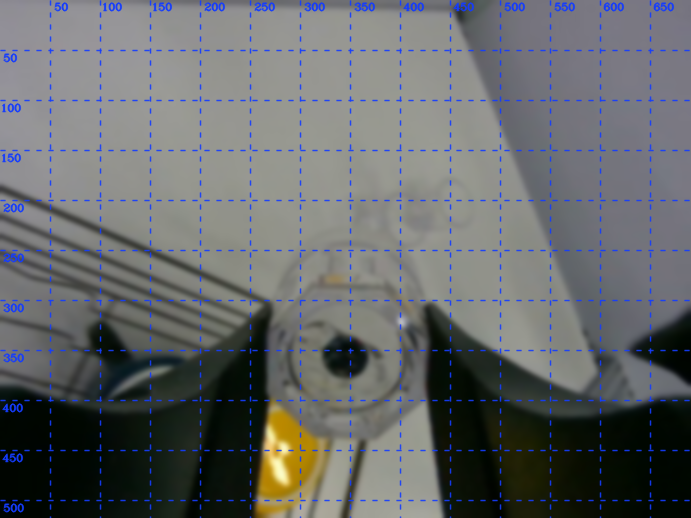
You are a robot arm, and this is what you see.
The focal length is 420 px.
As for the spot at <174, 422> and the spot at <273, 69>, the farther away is the spot at <273, 69>.
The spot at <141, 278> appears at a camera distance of 37.6 centimeters.
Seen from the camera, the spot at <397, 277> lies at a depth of 13.5 centimeters.
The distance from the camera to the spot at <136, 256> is 37.8 centimeters.
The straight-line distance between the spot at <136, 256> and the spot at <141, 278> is 2.1 centimeters.
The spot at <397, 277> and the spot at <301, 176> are 38.0 centimeters apart.
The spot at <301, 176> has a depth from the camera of 49.3 centimeters.
